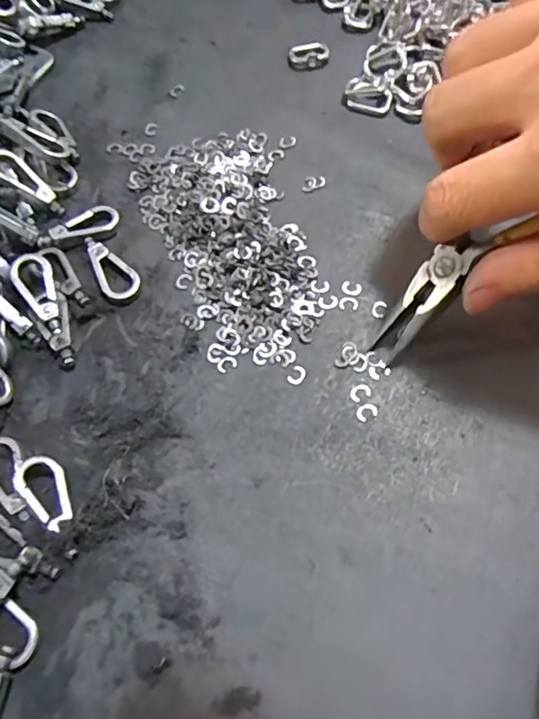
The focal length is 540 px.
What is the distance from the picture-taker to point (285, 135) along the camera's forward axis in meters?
0.26

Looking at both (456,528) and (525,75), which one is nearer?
(525,75)

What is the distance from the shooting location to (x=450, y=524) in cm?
18.6

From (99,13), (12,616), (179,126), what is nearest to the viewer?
(12,616)

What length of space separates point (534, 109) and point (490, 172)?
1.9 cm

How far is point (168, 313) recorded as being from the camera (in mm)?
225

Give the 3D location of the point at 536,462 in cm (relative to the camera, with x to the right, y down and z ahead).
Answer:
(9.7, 3.7, 19.4)

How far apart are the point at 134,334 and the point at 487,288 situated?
0.447 ft

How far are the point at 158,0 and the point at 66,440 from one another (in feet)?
0.90

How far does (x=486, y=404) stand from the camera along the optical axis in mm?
205

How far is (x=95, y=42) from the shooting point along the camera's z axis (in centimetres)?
30.5

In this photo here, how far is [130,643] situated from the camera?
172 mm

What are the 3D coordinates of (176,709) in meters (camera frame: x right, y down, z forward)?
(-0.028, 0.107, 0.164)

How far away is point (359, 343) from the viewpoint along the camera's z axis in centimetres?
21.6

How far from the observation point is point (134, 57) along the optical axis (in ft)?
0.97

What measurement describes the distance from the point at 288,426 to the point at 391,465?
1.57 inches

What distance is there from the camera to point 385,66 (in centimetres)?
28.1

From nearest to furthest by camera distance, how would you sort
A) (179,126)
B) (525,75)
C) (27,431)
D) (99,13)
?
1. (525,75)
2. (27,431)
3. (179,126)
4. (99,13)

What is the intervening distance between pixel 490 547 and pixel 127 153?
237mm

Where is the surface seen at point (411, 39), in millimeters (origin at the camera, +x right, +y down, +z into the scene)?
(76, -171, 286)

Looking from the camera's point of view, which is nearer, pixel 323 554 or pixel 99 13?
pixel 323 554

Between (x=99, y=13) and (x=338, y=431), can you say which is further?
(x=99, y=13)

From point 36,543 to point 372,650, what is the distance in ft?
0.38
